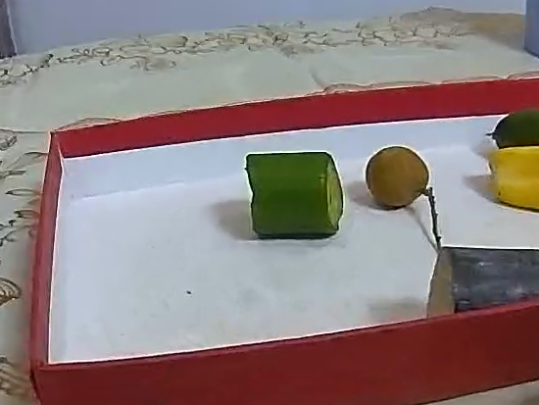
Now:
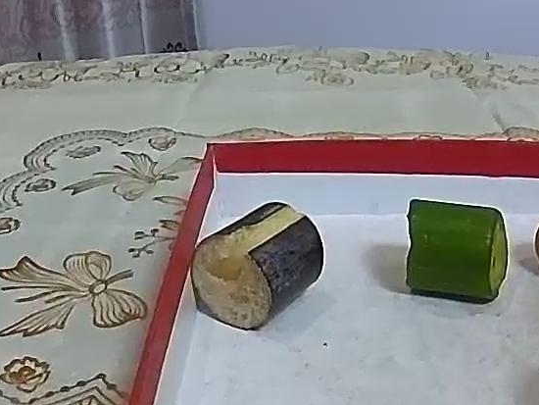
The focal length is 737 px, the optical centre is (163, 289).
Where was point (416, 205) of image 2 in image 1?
[252, 159]
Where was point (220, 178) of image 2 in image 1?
[66, 163]
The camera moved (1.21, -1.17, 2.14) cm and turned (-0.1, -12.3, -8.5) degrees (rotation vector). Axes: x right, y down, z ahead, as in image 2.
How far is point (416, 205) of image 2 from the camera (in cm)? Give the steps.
Same point in image 1: (252, 159)
Lens distortion: too large to triangulate
Estimated depth ≈ 24.9 cm
